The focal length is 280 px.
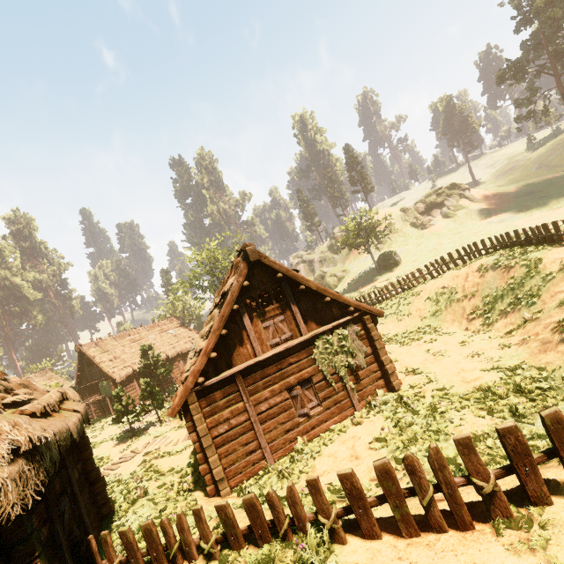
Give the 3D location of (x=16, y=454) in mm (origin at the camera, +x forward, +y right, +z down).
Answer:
(4664, -4394, 2849)

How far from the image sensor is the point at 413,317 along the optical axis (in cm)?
2048

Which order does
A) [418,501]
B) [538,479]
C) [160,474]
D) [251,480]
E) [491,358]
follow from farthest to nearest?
[160,474] > [491,358] > [251,480] > [418,501] > [538,479]

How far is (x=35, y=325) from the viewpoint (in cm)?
7100

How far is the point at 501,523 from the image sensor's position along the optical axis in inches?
157

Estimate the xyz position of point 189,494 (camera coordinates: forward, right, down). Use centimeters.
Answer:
(989, -323, 746)

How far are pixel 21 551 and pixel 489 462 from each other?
359 inches

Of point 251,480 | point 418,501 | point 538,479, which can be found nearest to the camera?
point 538,479

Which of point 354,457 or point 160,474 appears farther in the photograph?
point 160,474

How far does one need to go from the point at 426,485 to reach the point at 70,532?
317 inches

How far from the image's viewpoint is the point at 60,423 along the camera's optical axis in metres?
6.34

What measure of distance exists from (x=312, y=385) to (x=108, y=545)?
736cm

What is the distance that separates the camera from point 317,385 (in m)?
11.3

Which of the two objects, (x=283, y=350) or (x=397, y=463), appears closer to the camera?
(x=397, y=463)

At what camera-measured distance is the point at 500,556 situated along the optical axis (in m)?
3.65

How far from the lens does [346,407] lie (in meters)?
11.5

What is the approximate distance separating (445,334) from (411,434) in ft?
31.4

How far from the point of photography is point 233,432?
10.0 m

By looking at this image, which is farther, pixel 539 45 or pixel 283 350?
pixel 539 45

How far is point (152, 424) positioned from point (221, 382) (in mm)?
17499

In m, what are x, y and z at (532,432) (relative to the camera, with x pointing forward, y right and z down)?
(7.14, 6.34, 3.80)

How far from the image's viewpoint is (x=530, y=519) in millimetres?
3918

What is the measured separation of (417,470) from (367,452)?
5.11 meters
